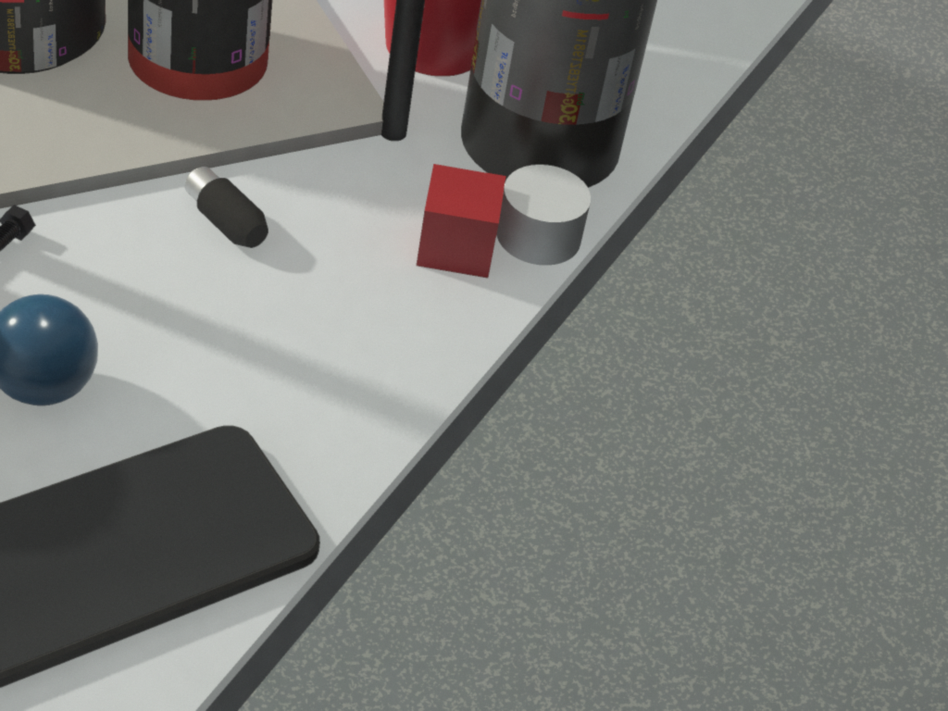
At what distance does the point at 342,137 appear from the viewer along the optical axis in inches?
34.30

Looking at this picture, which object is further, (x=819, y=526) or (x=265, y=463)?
(x=819, y=526)

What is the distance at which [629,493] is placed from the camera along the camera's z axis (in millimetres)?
1638

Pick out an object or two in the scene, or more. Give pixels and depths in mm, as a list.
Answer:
- ball (45, 350): 707 mm
- cube (460, 220): 801 mm

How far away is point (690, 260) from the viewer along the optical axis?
186.4 cm

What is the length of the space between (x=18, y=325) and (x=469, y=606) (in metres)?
0.864

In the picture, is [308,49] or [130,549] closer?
[130,549]

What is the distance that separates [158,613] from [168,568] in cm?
1.9

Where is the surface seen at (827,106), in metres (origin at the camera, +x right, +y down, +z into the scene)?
(0.386, -0.271, 2.074)

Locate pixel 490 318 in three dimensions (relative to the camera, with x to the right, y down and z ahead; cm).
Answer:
(0.7, -1.5, 80.4)

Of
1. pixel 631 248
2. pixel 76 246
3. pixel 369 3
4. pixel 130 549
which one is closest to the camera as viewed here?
pixel 130 549

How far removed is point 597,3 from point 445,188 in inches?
3.96

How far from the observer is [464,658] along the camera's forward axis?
4.898 ft

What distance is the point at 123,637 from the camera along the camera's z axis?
0.663 metres

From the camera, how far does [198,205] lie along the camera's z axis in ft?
2.678

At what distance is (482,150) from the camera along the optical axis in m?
0.868

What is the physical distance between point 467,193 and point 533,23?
77 millimetres

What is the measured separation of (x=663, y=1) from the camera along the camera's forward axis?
3.248ft
